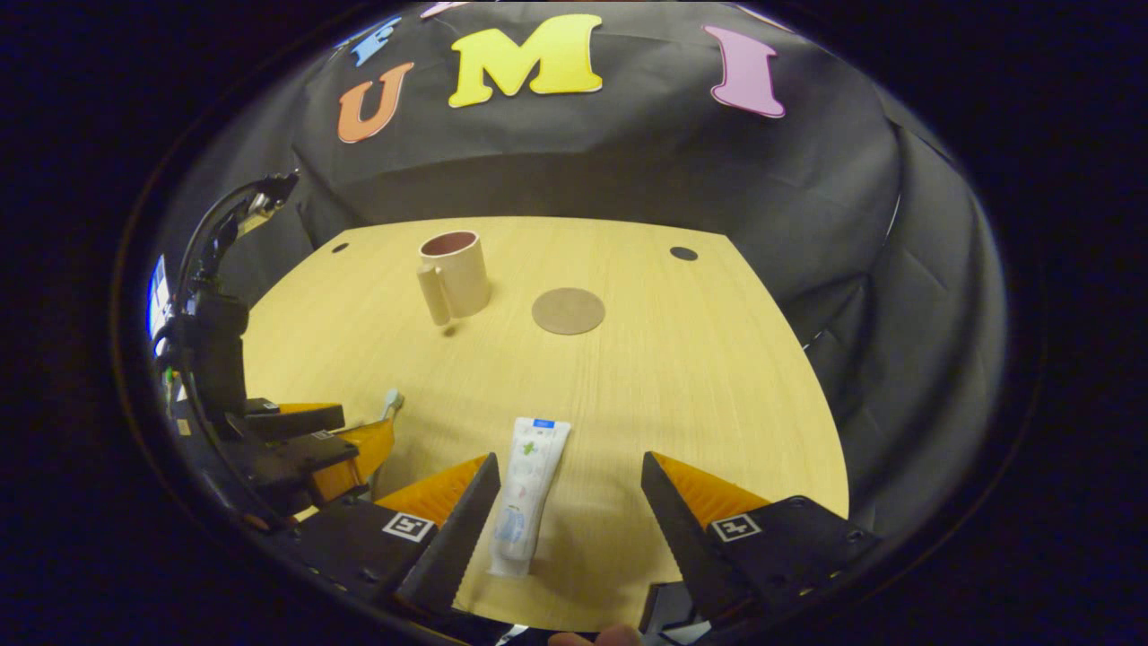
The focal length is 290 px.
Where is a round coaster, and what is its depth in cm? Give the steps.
Position in the image: (568, 310)
Opposite edges: (532, 311), (604, 311)
Size in the image = 604 - 532 = 72 px
True size ~ 8.9 cm
Distance = focal length * true size / size in the image = 290 * 8.9 / 72 = 35.8 cm
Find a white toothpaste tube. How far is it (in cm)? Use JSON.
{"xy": [540, 433], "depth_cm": 22.3}
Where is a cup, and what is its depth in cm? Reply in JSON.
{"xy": [452, 272], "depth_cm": 28.8}
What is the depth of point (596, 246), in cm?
49.0
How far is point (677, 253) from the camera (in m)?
0.488
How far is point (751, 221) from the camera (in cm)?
51.3
